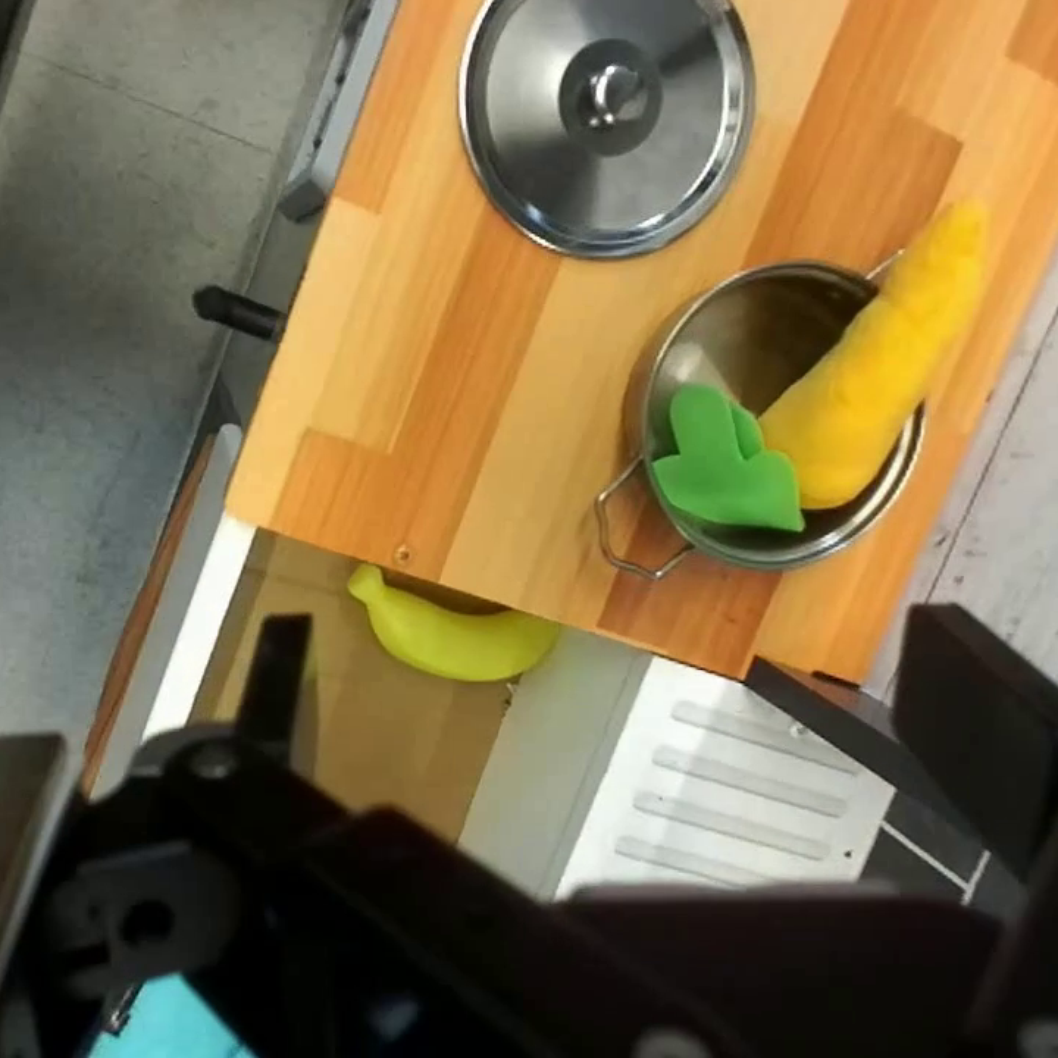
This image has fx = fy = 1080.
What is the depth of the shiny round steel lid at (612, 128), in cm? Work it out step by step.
Physical size ≈ 10.0 cm
Opposite edges: (463, 128), (747, 128)
Size in pixels = 747 - 463 = 284 px
Distance from the camera = focal length × physical size / size in pixels = 1080 × 10.0 / 284 = 38.0 cm
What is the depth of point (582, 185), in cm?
36.1
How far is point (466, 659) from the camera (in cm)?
48.3
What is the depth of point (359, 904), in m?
0.085
